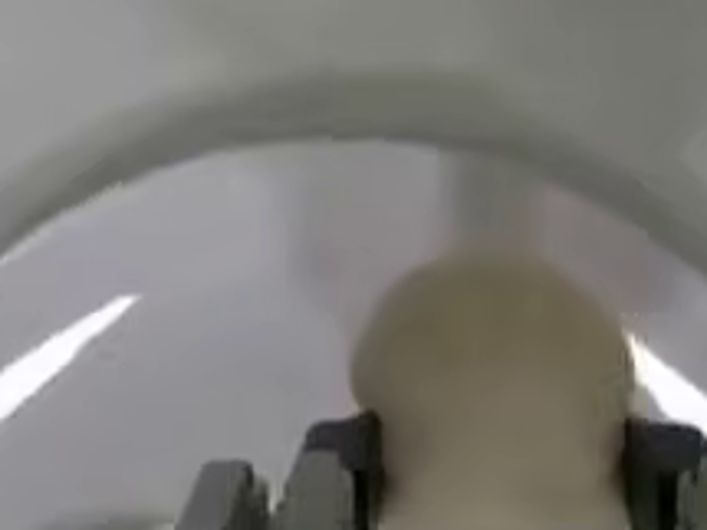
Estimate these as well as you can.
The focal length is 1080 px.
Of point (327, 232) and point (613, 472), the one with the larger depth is point (327, 232).
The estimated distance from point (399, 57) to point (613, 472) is 16.4 centimeters.
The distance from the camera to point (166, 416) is 33.3 centimeters.
